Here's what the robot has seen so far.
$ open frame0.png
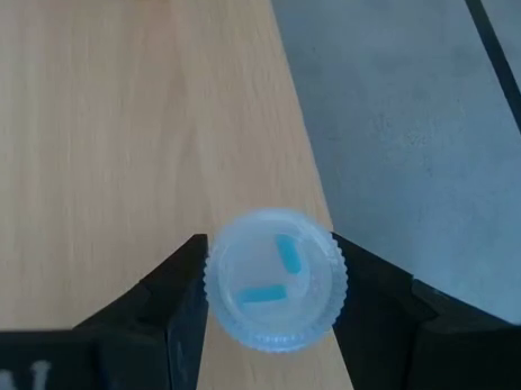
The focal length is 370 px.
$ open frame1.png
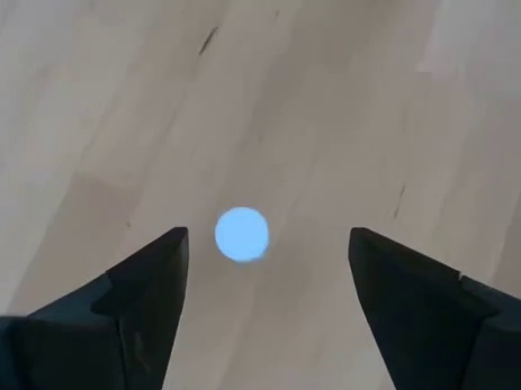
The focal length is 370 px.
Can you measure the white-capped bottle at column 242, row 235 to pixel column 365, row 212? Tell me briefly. About 10.7 centimetres apart.
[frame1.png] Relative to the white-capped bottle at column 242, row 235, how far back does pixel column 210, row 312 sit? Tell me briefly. 5.2 centimetres farther.
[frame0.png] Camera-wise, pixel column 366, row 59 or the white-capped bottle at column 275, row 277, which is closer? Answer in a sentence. The white-capped bottle at column 275, row 277 is nearer.
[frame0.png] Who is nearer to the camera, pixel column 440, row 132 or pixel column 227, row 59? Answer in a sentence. Pixel column 227, row 59 is nearer.
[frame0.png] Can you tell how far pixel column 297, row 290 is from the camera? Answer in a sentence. It's 8.0 centimetres away.
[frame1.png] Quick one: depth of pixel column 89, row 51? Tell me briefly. Approximately 24.9 centimetres.
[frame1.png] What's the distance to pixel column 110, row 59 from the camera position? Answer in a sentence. It's about 24.9 centimetres away.
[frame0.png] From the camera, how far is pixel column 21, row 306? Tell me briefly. Roughly 12.4 centimetres from the viewpoint.
